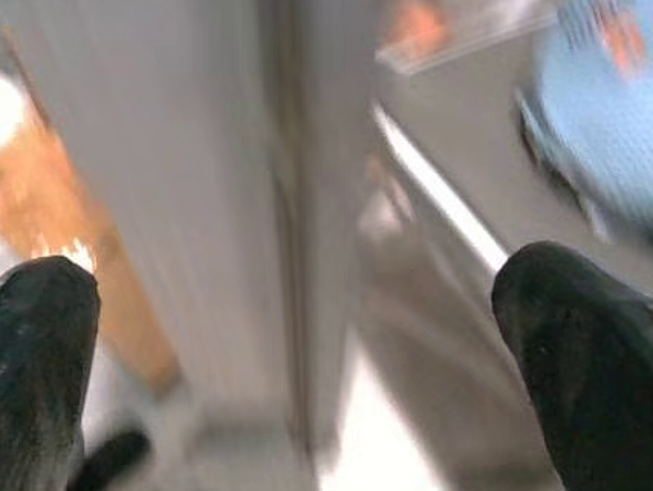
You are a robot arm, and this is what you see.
Operator: In this picture, how far from the camera is the spot at 640,473 in mm?
Robot: approximately 73 millimetres
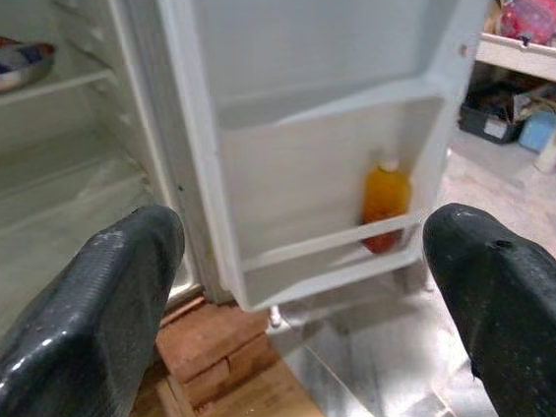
Operator: In this picture, how far from the camera is the spot at 367,231 in mm?
Robot: approximately 692 millimetres
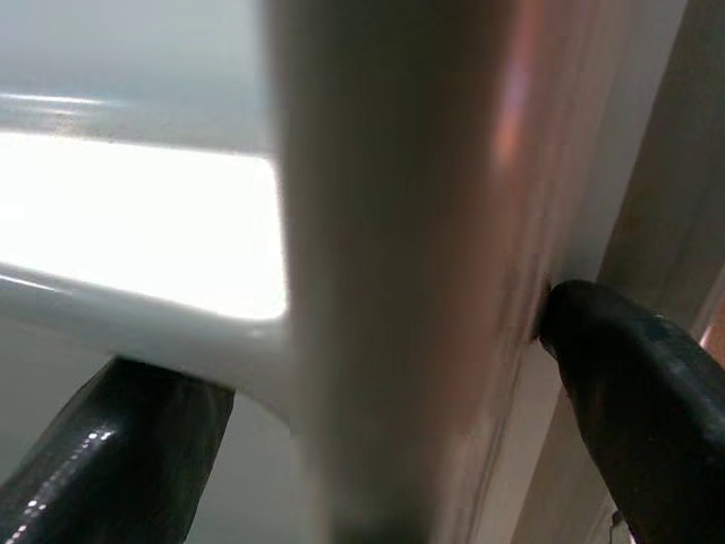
Operator: In this picture, how far from the camera is the spot at 417,290 in mm?
Robot: approximately 60 millimetres
